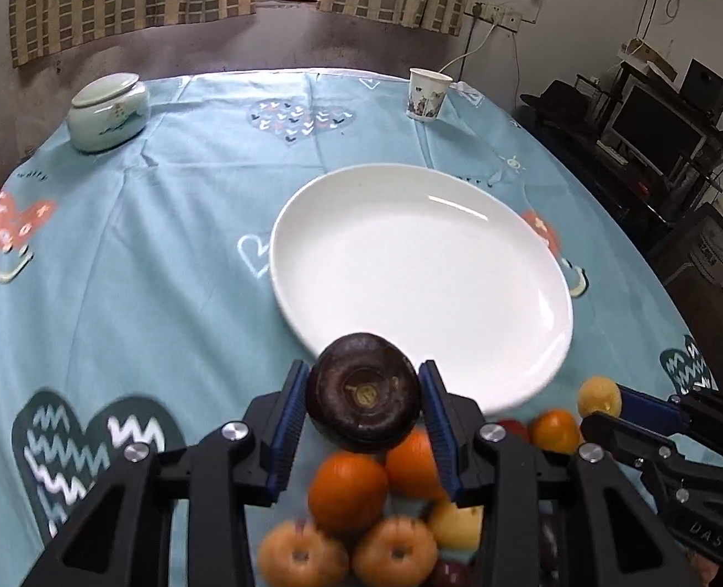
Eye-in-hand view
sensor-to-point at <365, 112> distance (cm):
48
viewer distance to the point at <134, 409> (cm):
17
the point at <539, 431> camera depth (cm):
19
